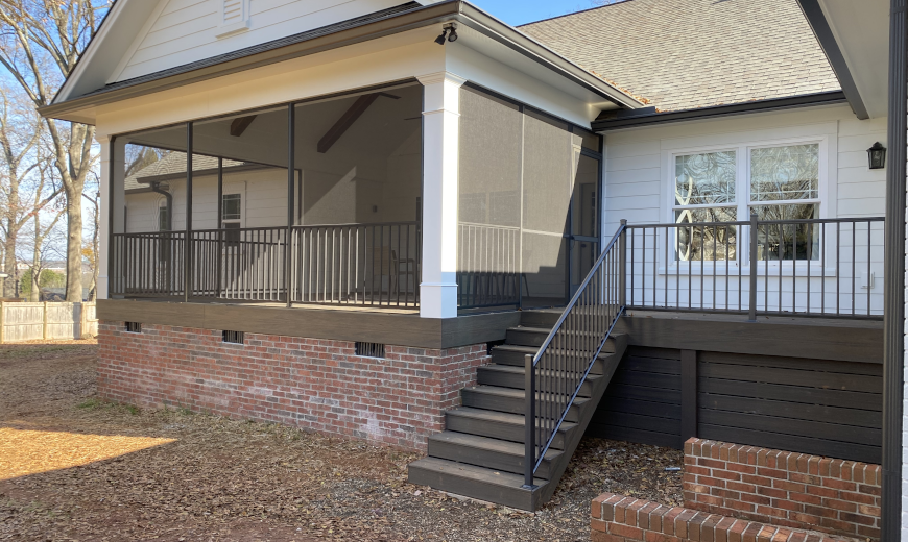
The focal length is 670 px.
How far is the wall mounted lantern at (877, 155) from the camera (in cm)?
739.5
